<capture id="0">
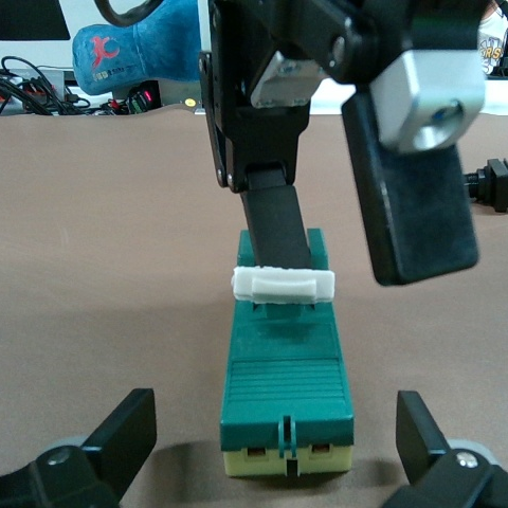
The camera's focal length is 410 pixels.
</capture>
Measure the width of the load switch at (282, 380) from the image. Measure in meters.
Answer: 0.041
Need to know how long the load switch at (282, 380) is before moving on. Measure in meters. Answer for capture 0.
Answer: 0.067
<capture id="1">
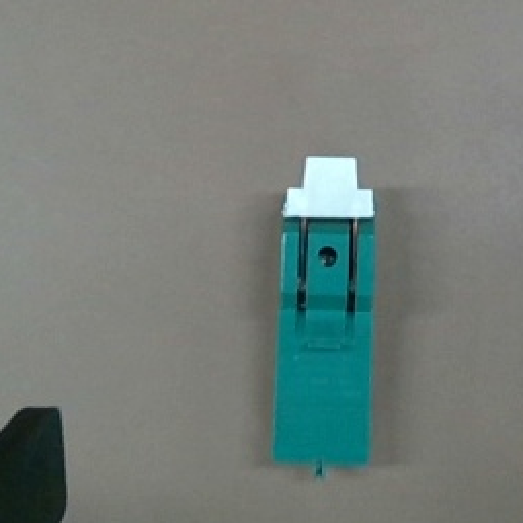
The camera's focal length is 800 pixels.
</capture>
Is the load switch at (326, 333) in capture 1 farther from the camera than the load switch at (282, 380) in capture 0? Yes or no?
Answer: yes
